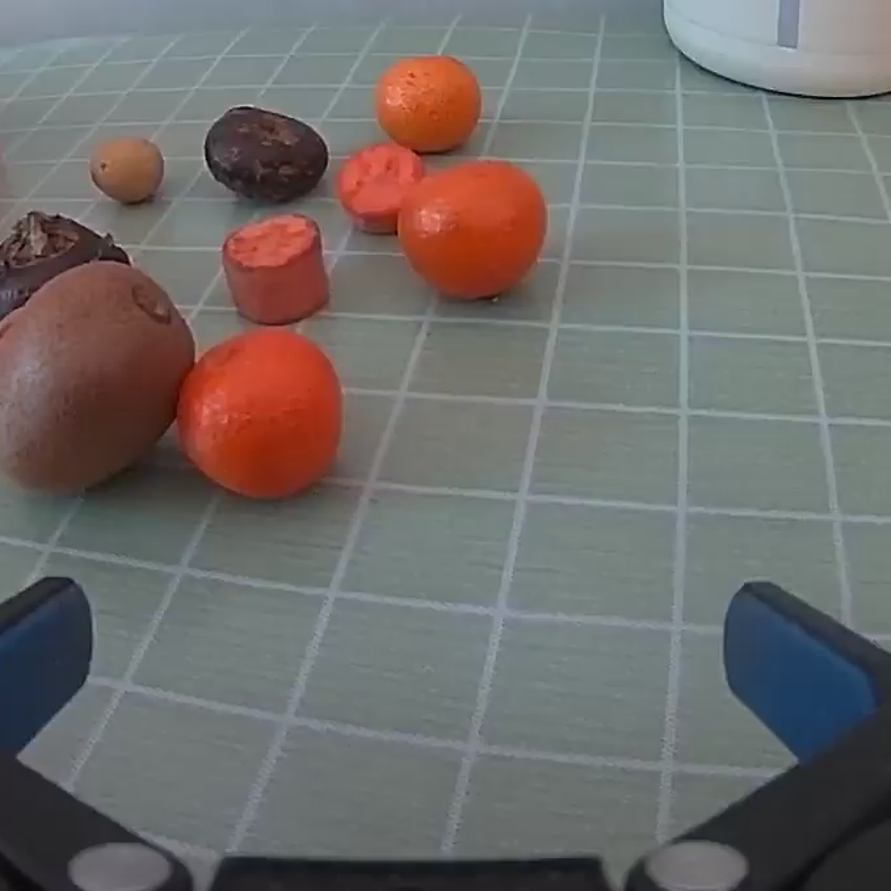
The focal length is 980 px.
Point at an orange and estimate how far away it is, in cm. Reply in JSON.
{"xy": [263, 406], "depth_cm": 22.1}
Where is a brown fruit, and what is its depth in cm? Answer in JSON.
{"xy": [80, 375], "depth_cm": 22.0}
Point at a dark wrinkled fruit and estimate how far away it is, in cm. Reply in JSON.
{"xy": [263, 156], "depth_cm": 34.5}
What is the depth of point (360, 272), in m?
0.32
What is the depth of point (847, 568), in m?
0.20
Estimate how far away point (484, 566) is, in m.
0.22
